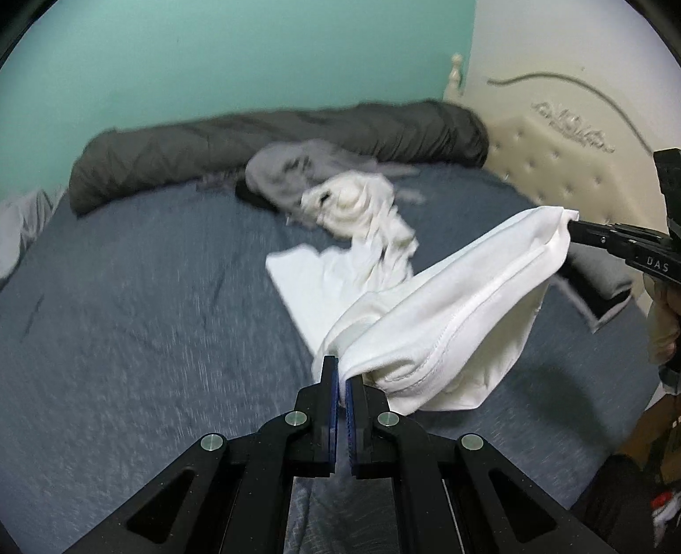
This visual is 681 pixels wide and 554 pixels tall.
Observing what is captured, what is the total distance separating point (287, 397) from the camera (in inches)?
13.03

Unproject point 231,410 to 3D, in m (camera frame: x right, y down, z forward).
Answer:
(-0.142, 0.172, 0.305)

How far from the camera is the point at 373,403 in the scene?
0.263 ft

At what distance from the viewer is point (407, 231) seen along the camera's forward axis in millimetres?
634

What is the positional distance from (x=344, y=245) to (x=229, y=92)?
885 millimetres

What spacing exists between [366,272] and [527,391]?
361mm

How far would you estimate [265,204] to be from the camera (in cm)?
67.9

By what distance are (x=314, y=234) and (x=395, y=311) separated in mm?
523

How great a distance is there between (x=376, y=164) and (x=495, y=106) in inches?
25.30

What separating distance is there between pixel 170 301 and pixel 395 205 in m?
0.624

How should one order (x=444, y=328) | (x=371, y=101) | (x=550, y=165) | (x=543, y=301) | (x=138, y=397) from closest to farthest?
(x=444, y=328), (x=138, y=397), (x=543, y=301), (x=550, y=165), (x=371, y=101)

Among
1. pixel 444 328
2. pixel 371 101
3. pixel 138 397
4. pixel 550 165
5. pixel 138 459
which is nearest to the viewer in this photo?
pixel 444 328

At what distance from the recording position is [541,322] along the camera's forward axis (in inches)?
17.55

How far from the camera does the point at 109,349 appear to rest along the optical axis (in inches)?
12.84

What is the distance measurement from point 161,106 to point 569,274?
1499mm

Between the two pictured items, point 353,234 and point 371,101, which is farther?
point 371,101

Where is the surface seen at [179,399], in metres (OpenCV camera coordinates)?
(-0.221, 0.164, 0.299)

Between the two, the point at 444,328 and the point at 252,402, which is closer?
the point at 444,328

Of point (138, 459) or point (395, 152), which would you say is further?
point (395, 152)

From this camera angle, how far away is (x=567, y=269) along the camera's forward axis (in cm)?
49.1

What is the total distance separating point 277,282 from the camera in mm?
468

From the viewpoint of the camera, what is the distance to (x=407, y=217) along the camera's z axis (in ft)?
2.360

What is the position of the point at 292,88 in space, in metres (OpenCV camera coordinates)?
(-0.200, -0.805, 0.949)
